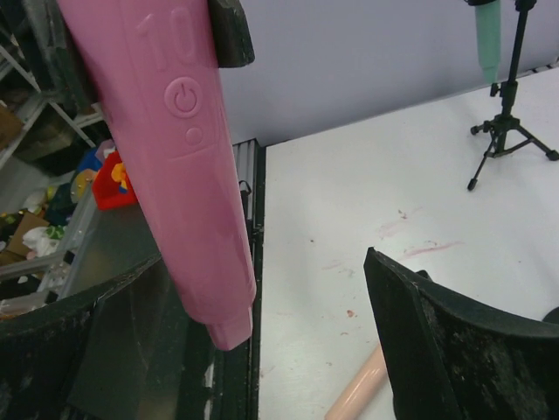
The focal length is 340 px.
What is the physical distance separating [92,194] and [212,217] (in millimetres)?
1102

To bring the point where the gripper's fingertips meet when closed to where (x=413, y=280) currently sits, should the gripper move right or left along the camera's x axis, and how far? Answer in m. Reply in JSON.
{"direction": "right", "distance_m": 0.046}

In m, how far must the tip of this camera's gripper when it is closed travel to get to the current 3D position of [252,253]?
0.572

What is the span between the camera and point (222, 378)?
567mm

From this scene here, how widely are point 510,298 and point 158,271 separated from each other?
0.539m

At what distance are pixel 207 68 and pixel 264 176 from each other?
0.762m

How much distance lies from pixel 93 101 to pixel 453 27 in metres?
0.853

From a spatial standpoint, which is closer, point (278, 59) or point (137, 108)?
point (137, 108)

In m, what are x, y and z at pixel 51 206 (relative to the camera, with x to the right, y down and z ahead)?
(-1.444, -0.037, 2.131)

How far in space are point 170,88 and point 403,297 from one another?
86 millimetres

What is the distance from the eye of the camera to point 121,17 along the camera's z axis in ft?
0.245

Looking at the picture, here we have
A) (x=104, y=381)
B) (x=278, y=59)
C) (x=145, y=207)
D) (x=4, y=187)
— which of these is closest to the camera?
(x=104, y=381)

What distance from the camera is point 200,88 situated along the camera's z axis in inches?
3.54

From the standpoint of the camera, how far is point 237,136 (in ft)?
3.072

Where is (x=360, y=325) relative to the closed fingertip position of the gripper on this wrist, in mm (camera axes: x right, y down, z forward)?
(131, 161, 398)

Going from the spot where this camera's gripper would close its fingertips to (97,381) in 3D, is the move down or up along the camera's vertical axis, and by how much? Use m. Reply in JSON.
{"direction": "down", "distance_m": 0.024}

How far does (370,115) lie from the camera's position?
892 millimetres

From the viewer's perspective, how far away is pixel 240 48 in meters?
0.085

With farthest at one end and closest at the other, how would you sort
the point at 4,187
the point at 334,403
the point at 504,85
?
the point at 4,187 > the point at 504,85 > the point at 334,403

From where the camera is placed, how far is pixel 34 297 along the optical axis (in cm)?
80.7

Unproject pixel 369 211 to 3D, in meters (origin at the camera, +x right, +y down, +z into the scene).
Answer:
(0.173, -0.001, 0.676)

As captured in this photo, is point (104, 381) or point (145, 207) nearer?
point (104, 381)

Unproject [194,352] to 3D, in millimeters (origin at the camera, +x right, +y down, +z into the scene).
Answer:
(-157, 251, 613)

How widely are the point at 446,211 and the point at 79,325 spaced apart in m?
0.642

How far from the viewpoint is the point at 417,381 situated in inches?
3.63

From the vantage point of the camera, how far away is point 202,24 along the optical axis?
8.5 centimetres
